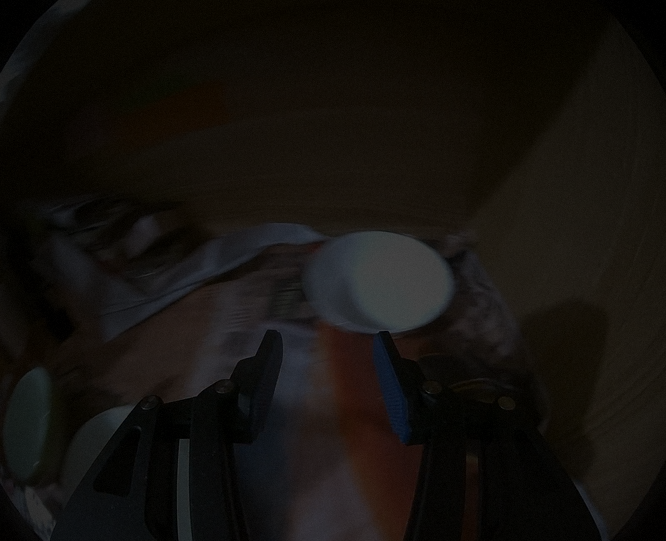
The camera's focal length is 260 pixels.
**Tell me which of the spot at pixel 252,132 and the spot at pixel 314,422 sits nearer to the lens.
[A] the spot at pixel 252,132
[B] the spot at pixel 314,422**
[B]

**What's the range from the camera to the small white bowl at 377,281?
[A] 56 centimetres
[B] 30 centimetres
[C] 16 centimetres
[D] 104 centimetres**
[B]

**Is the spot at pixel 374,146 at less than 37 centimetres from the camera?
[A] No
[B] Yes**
[B]

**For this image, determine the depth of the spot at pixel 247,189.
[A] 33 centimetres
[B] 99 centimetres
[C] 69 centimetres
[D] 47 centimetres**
[A]

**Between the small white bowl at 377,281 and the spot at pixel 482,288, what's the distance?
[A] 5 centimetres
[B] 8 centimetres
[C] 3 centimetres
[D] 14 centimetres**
[D]

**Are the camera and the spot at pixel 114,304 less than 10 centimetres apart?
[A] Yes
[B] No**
[B]

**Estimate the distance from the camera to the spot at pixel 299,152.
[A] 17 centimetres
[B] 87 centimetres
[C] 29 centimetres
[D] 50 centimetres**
[C]

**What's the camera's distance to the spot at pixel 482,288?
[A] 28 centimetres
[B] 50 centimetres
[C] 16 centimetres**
[A]

